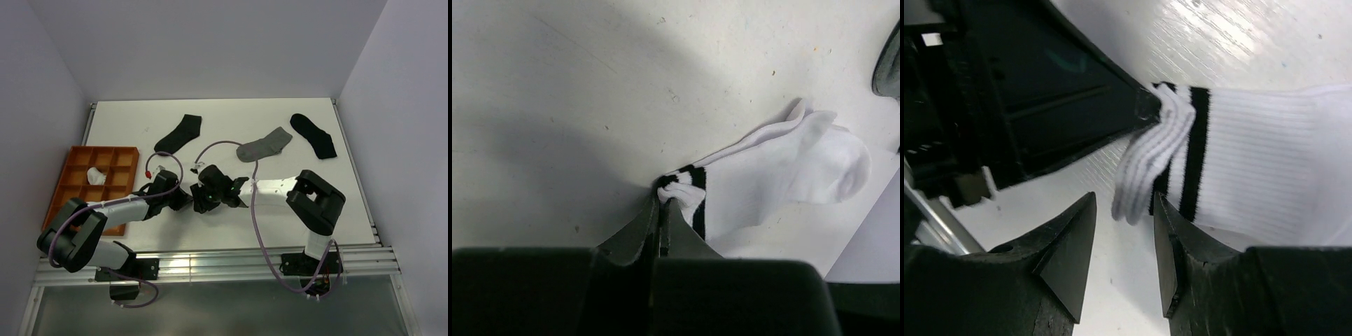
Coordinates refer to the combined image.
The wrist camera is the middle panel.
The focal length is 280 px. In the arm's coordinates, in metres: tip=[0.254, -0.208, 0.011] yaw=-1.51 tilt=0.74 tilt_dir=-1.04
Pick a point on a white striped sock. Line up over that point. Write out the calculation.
White striped sock: at (781, 175)
Where the gripper would land: (658, 197)
Error right in the image: about 0.116 m
Error up in the image: about -0.029 m, after correcting for the viewing angle (in raw pixels, the point is above the landing spot)
Image right, in the arm's axes = (cos(yaw), sin(yaw)) = (cos(-1.51), sin(-1.51)) = (0.061, -0.998)
Image up, in the arm's axes = (-sin(yaw), cos(yaw)) = (0.998, 0.061)
Move = error right * image right + error up * image up = 0.116 * (0.061, -0.998) + (-0.029) * (0.998, 0.061) = (-0.022, -0.118) m
Goal = tip + move = (0.254, -0.208) + (-0.022, -0.118) = (0.232, -0.326) m
Distance to move = sqrt((-0.022)^2 + (-0.118)^2) = 0.120 m
Lined up before moving (within 0.02 m)? 0.120 >= 0.02, so no
